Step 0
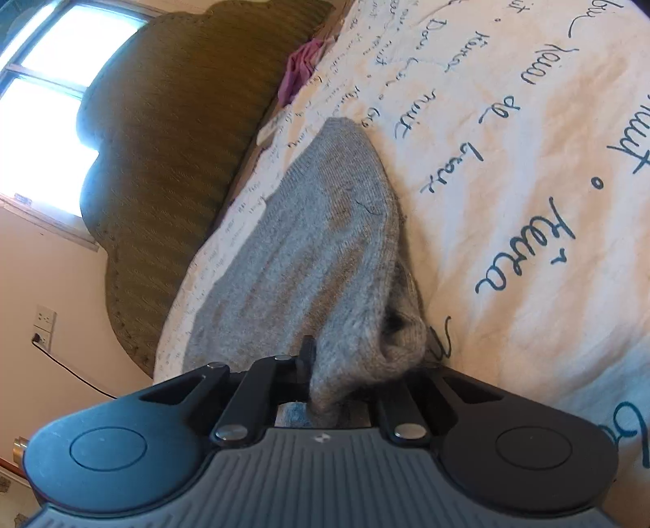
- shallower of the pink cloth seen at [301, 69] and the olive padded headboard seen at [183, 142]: The pink cloth.
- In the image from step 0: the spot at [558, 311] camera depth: 7cm.
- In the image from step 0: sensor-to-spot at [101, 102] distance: 79cm.
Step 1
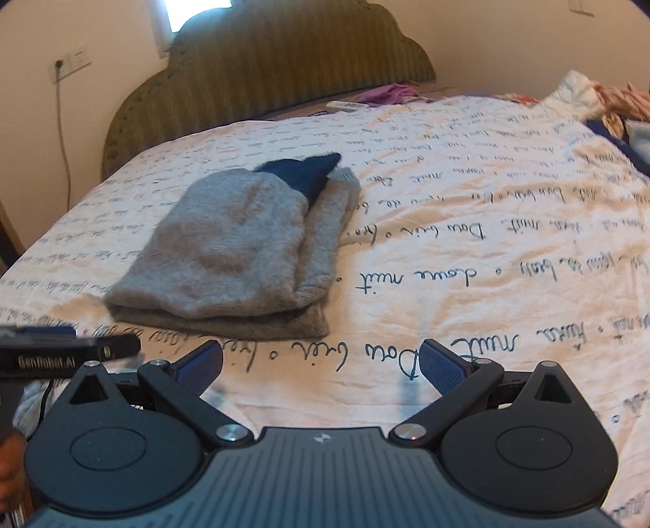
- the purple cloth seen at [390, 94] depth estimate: 92cm.
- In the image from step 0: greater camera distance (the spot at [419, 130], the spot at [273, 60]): The spot at [273, 60].
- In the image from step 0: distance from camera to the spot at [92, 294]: 84cm.
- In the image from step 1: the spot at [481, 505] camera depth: 3cm.
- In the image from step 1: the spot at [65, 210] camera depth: 79cm.
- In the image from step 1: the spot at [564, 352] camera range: 14cm.
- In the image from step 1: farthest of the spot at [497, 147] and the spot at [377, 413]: The spot at [497, 147].
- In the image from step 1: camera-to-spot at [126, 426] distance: 5cm.
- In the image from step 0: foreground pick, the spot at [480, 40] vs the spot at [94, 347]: The spot at [480, 40].
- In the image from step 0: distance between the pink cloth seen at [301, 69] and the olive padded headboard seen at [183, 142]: 57cm.
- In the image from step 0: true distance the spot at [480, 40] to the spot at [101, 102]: 126cm.
